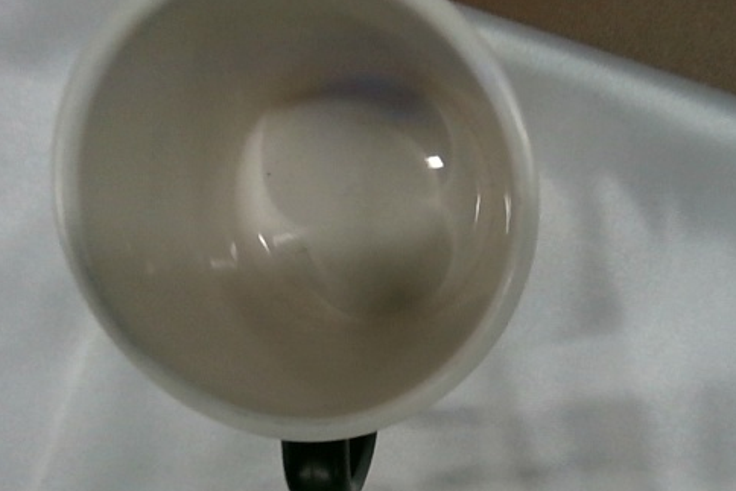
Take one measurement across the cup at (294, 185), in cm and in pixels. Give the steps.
Real span ≈ 10.3 cm
Edge pixels: (101, 29), (492, 345)
Apparent span = sqrt((492 - 101)^2 + (345 - 29)^2) = 503 px
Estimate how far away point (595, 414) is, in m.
0.213
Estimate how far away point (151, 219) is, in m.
0.149
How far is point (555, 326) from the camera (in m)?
0.206
